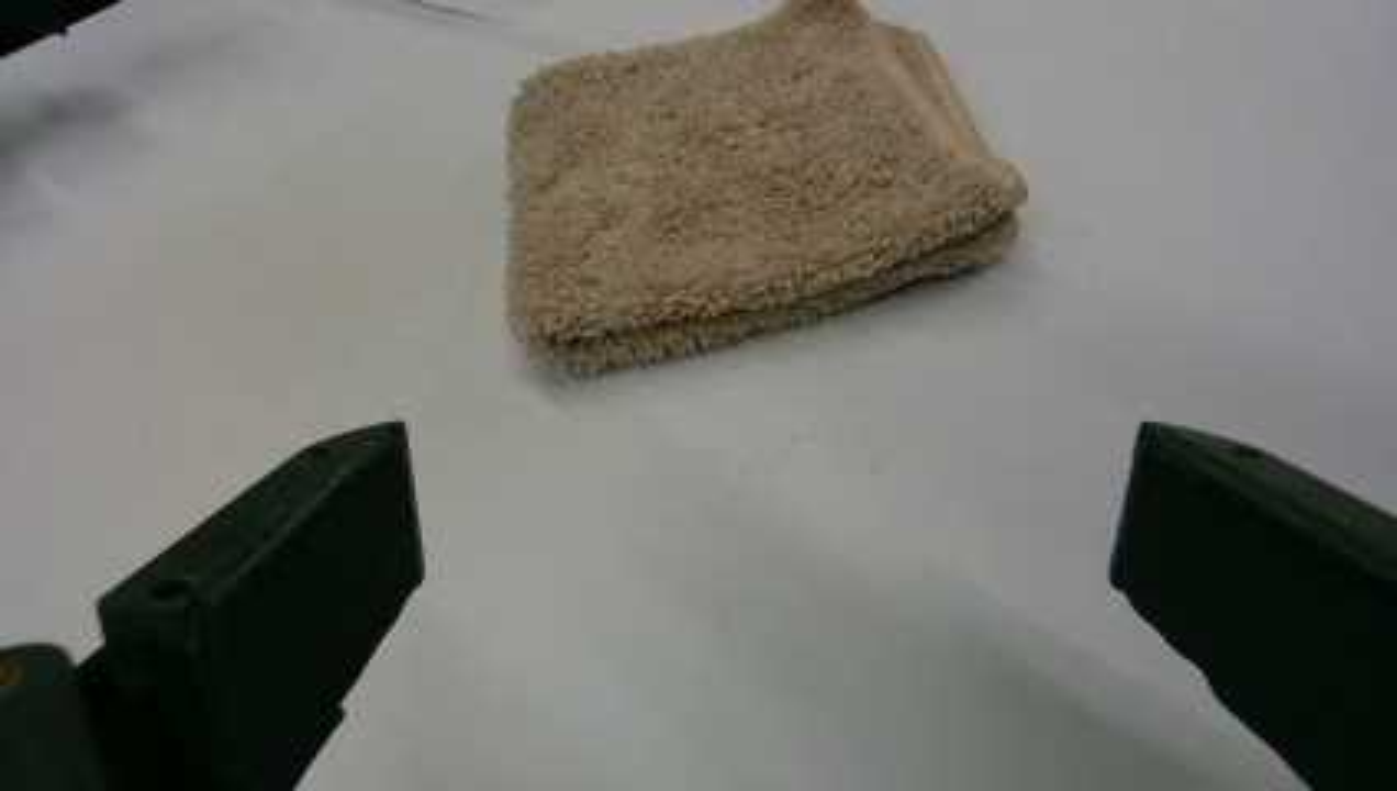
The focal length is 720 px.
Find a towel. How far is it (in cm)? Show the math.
Pixel: (749, 182)
Endpoints: (508, 241), (969, 114)
Size in pixels = √((969 - 508)² + (241 - 114)²) = 478 px
Actual size ≈ 13.4 cm
Distance from the camera = focal length · actual size / size in pixels = 720 · 13.4 / 478 = 20.2 cm
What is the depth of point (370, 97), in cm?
31.8
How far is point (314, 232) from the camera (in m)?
0.258
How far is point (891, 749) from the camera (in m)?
0.117
